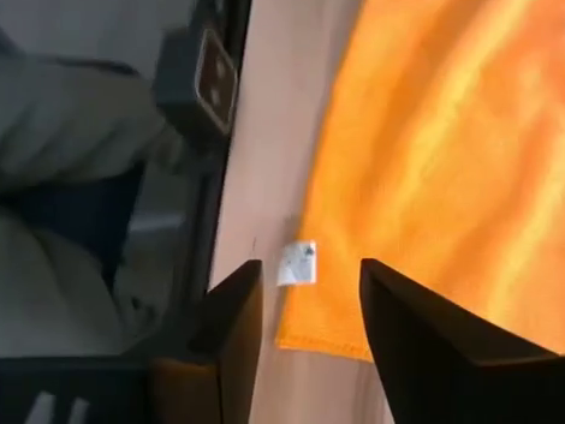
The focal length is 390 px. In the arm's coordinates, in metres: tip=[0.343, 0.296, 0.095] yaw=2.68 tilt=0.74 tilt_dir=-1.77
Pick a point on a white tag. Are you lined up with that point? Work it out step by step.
White tag: at (299, 264)
Spot straight below the gripper: (345, 309)
Error right in the picture ≈ -0.022 m
Error up in the picture ≈ 0.022 m
Picture right, in the arm's axes = (cos(yaw), sin(yaw)) = (cos(2.68), sin(2.68)) = (-0.895, 0.445)
Picture up, in the arm's axes = (-sin(yaw), cos(yaw)) = (-0.445, -0.895)
Move = error right × picture right + error up × picture up = -0.022 × (-0.895, 0.445) + 0.022 × (-0.445, -0.895) = (0.010, -0.029) m
Target = tip + move = (0.343, 0.296) + (0.010, -0.029) = (0.353, 0.267) m
Length of the move = √(0.010² + (-0.029)²) = 0.031 m
Lined up (within 0.02 m)? 0.031 ≥ 0.02, so no
